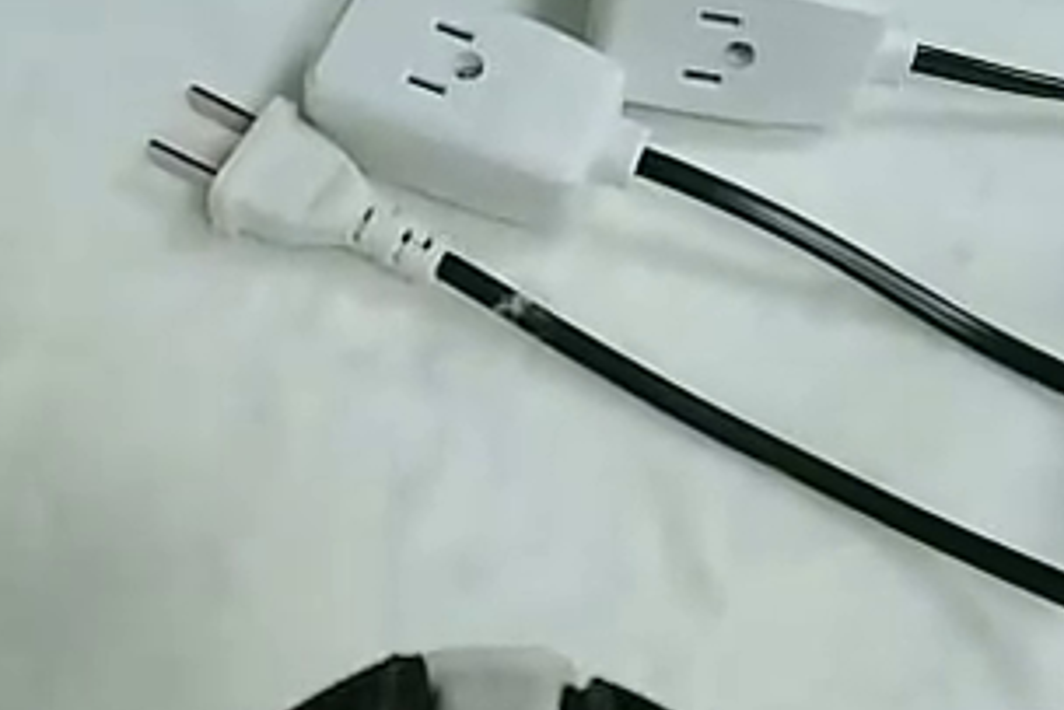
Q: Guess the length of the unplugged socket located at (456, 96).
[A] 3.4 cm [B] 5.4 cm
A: [B]
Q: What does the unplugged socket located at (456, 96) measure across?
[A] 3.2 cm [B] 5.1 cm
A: [A]
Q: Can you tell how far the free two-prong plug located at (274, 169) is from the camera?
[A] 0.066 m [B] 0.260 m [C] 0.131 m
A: [B]
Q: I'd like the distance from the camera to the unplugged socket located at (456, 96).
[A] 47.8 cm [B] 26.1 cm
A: [B]
